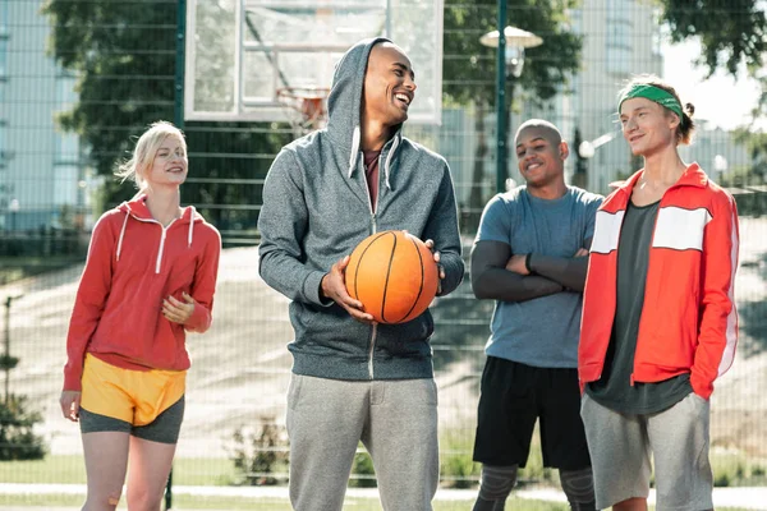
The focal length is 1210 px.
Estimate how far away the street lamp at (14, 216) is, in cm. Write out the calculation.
Edge pixels: (14, 198), (11, 230)
Physical size ≈ 30.3 cm
Apparent size = sqrt((14 - 11)^2 + (230 - 198)^2) = 32 px
Distance = focal length * physical size / apparent size = 1210 * 30.3 / 32 = 1145.7 cm
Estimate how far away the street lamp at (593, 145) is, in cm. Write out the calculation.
Edge pixels: (578, 148), (617, 134)
Physical size ≈ 31.0 cm
Apparent size = sqrt((617 - 578)^2 + (148 - 134)^2) = 41 px
Distance = focal length * physical size / apparent size = 1210 * 31.0 / 41 = 914.9 cm
